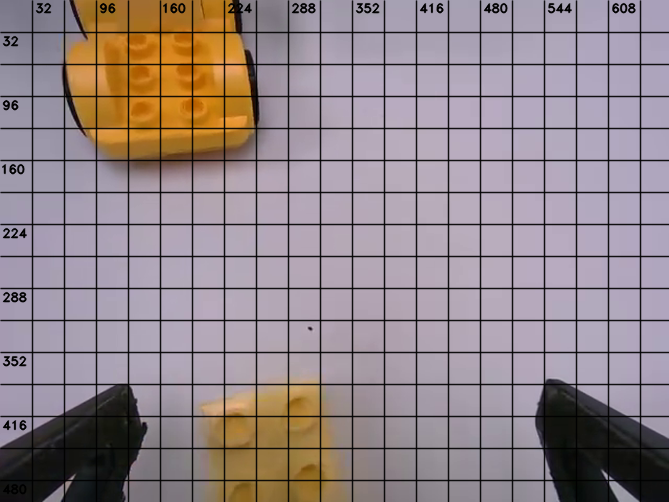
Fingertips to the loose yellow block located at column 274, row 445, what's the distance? Around 23 mm.
